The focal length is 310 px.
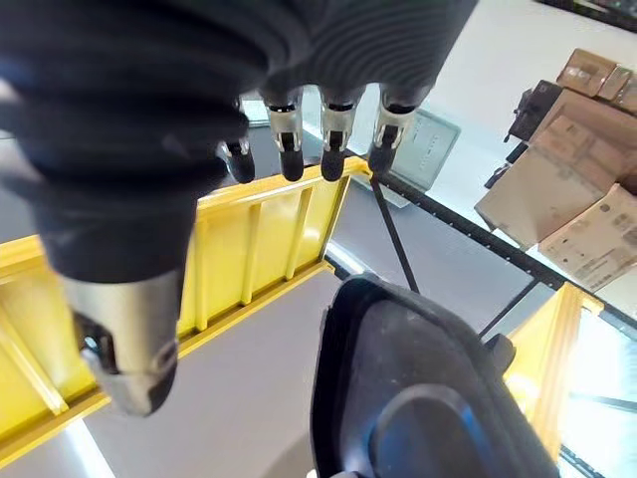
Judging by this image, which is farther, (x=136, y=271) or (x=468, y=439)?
(x=468, y=439)

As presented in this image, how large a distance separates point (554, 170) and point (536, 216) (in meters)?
0.175

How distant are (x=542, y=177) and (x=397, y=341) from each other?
4.413 feet

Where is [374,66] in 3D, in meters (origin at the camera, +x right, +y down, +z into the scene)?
(0.018, -0.047, 0.079)

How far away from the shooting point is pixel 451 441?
0.108 meters

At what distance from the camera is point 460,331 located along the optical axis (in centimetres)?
12.0

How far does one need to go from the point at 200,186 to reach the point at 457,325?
0.354ft

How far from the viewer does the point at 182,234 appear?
0.224 feet

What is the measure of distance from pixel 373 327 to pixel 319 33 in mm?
98

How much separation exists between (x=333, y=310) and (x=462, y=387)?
6.4 cm

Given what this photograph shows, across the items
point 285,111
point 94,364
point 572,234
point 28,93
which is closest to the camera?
point 28,93

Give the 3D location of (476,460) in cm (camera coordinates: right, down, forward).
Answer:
(5.5, 6.6, 10.1)

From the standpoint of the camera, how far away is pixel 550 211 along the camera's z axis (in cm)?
115.4

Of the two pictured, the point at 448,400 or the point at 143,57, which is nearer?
the point at 143,57

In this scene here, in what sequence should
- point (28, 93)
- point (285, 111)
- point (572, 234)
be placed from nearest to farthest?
point (28, 93), point (285, 111), point (572, 234)

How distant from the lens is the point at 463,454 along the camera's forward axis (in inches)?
4.13

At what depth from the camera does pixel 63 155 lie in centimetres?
5.0

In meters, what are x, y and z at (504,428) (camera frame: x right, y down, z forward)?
(0.064, 0.055, 0.100)

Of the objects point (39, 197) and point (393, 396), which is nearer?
point (39, 197)

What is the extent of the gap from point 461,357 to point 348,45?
10.3 centimetres

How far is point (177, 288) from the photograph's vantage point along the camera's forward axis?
3.25 inches

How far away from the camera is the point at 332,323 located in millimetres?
153

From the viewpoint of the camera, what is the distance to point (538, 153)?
3.679 feet
